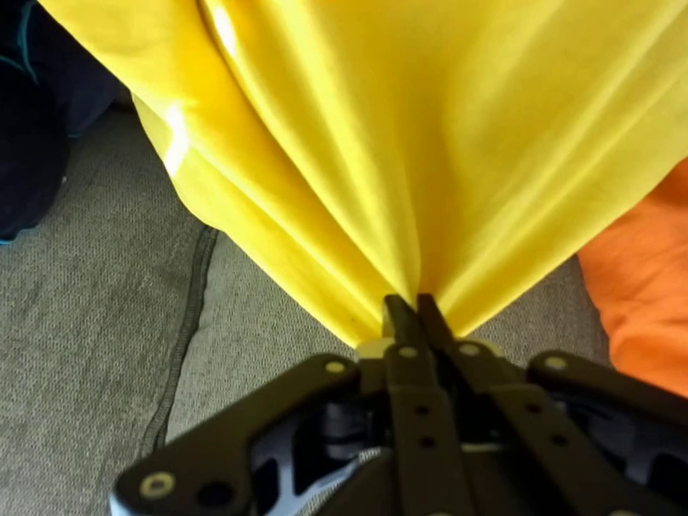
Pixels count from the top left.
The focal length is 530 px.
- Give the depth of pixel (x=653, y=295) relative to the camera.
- 376 millimetres
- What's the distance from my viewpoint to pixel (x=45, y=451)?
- 420 millimetres
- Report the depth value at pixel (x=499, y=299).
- 171 millimetres
